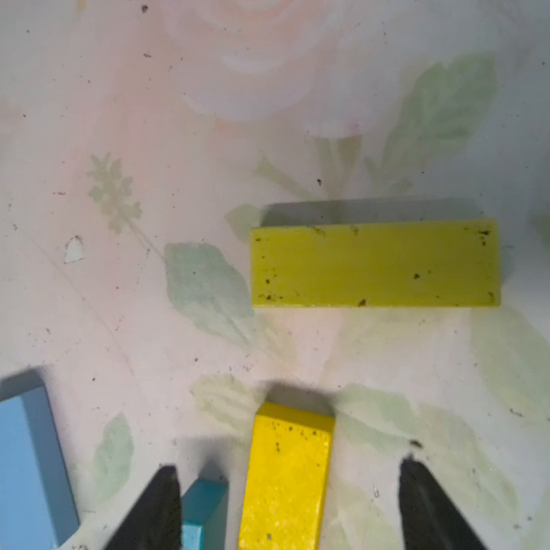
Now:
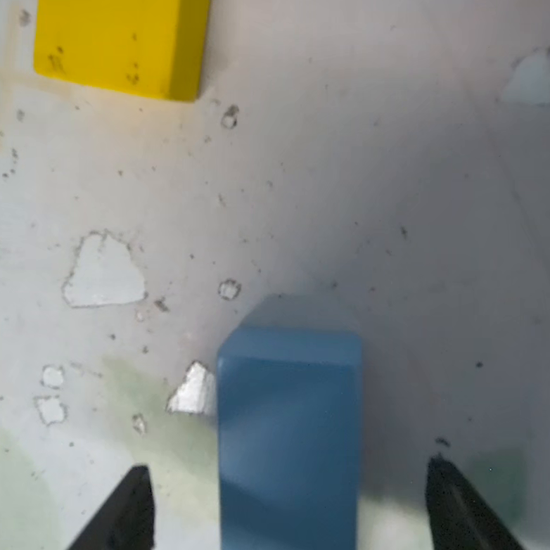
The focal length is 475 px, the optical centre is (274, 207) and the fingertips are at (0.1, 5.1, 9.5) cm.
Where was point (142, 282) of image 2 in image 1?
out of view
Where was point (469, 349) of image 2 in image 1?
[87, 373]
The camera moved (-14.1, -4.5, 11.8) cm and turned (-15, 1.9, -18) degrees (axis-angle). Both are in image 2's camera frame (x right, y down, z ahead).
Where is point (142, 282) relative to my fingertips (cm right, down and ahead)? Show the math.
In image 1: out of view, so can't triangulate
Estimated depth ≈ 11.3 cm
Right of the camera = (x − centre x) × depth / focal length = (142 − 274) × 11.3 / 475 = -3.1 cm
Down from the camera = (y − centre y) × depth / focal length = (282 − 207) × 11.3 / 475 = 1.8 cm
From the fingertips = (right, down, depth) − fingertips = (-3.1, 1.8, 11.3) − (0.1, 5.1, 9.5) = (-3.2, -3.3, 1.8) cm
Would closing now pinch that exact spot? no
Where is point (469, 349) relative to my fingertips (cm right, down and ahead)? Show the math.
In image 1: (87, 373)
Lens distortion: small
Without the rotation = (87, 373) rotated by (15, -1.9, 18) degrees = (54, 180)
Parallax in x = 54 − 469 = -415 px
Pixels from centre = 54 − 274 = -220 px
Depth = (focal length × move right − pixels from centre × move ahead) / parallax = (475 × (-14.1) − (-220) × 11.8) / (-415) = (-6697.5 − (-2596)) / (-415) = -4101.5 / (-415) = 9.9 cm
Right of the camera ≈ 4.1 cm
Down from the camera ≈ 2.7 cm
From the fingertips = (right, down, depth) − fingertips = (4.1, 2.7, 9.9) − (0.1, 5.1, 9.5) = (4.0, -2.4, 0.4) cm
Would closing now pinch that exact spot? no
